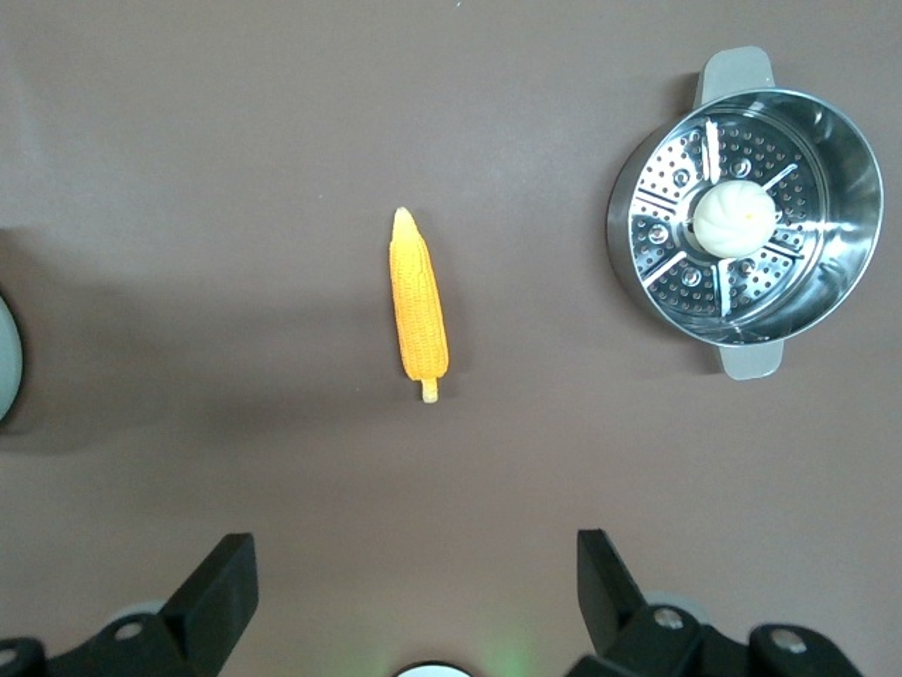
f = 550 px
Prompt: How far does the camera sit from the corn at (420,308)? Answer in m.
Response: Roughly 0.557 meters from the viewpoint.

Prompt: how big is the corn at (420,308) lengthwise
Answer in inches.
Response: About 8.2 inches.

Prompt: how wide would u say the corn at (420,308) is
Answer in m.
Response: Somewhere near 0.048 meters.

